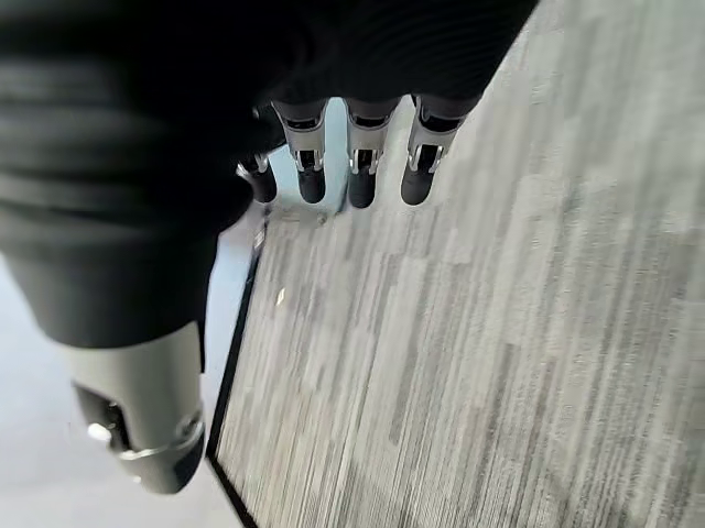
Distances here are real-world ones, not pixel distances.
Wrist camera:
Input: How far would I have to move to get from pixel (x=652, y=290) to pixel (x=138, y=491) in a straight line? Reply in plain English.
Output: Pixel (x=138, y=491) lies at a distance from pixel (x=652, y=290) of about 159.8 cm.
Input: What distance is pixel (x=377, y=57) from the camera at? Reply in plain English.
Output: The camera is separated from pixel (x=377, y=57) by 7.2 cm.
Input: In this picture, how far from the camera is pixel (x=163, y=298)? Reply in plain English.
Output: Looking through the camera, pixel (x=163, y=298) is about 6.6 cm away.
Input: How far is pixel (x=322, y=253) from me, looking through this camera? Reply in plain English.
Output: The distance from the camera to pixel (x=322, y=253) is 109.6 cm.
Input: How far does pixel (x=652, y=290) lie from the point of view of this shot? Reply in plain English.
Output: The distance between the lens and pixel (x=652, y=290) is 50.0 cm.
